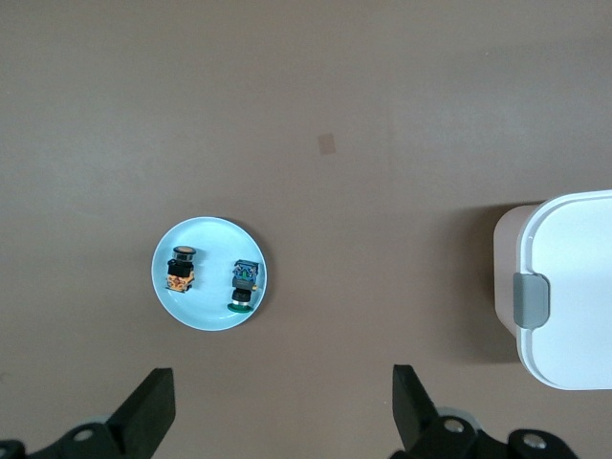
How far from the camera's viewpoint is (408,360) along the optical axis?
604 mm

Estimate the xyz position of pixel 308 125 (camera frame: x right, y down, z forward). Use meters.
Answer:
(-0.001, -0.164, 0.564)

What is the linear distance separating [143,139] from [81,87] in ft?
0.411

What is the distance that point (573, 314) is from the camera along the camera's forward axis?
431 mm

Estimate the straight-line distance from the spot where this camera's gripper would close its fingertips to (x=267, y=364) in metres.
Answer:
0.485

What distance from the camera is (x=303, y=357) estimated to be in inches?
24.15

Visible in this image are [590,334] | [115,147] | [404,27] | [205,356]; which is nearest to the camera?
[590,334]

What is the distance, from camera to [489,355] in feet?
1.954

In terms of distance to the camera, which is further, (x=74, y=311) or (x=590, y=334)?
(x=74, y=311)

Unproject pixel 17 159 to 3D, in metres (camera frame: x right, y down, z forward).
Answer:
(-0.473, -0.121, 0.597)

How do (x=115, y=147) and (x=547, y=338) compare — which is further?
(x=115, y=147)

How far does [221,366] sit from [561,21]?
2.425 ft

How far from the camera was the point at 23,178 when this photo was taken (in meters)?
0.600

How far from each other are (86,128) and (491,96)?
24.59 inches

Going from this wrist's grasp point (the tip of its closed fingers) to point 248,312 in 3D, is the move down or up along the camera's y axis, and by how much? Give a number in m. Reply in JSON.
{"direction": "down", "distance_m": 0.061}

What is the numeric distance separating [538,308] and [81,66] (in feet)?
2.385

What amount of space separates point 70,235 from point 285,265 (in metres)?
0.361

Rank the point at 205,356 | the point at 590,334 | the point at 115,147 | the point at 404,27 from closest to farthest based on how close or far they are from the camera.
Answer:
the point at 590,334, the point at 404,27, the point at 115,147, the point at 205,356

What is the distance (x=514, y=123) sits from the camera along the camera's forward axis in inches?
21.52

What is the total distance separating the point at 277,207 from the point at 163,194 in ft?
0.610

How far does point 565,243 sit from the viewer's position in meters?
0.421

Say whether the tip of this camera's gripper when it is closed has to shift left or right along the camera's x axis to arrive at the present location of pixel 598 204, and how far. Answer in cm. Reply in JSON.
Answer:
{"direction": "right", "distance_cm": 33.4}

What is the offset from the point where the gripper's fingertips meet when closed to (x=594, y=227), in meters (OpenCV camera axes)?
(0.333, -0.070, 0.251)

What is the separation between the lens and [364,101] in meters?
0.554

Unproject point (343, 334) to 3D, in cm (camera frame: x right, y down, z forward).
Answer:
(5.7, 16.4, 60.4)

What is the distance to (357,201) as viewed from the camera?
1.886 feet

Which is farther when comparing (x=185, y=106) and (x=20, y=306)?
(x=20, y=306)
